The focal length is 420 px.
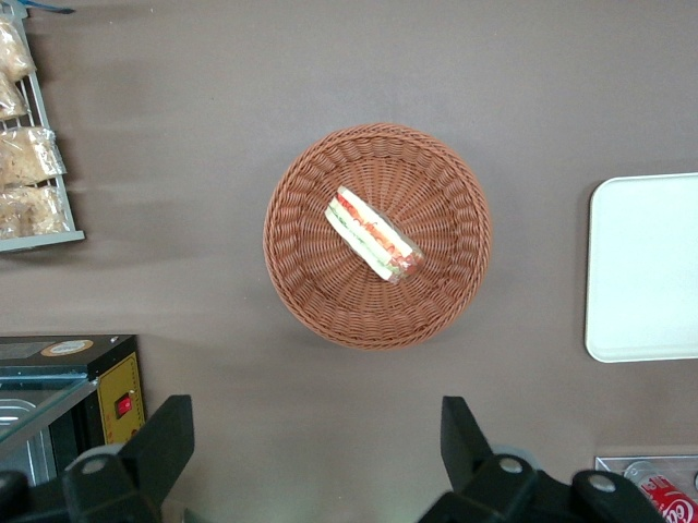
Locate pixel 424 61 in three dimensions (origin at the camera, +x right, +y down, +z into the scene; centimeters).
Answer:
(9.6, -27.2, 55.7)

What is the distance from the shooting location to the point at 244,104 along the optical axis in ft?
1.879

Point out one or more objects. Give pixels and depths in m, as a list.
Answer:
- sandwich [375,233]: 0.497 m
- tray [646,268]: 0.594 m
- basket [291,262]: 0.581 m

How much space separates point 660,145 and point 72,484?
0.704 meters

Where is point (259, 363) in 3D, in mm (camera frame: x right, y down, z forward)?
(-140, 145, 639)

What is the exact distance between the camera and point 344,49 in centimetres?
55.7

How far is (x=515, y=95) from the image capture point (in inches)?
22.07

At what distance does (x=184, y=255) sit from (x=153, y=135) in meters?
0.171

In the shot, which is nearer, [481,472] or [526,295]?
[481,472]

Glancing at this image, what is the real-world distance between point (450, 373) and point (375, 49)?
1.535ft

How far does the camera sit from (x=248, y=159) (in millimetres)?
586

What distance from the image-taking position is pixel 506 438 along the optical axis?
0.648 m

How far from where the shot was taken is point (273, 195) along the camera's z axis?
0.538m

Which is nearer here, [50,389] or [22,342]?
[50,389]

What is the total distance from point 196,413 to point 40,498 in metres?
0.606

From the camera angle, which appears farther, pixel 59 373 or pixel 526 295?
pixel 526 295

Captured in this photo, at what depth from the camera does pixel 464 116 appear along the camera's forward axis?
0.567 meters

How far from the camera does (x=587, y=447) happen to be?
64.7 cm
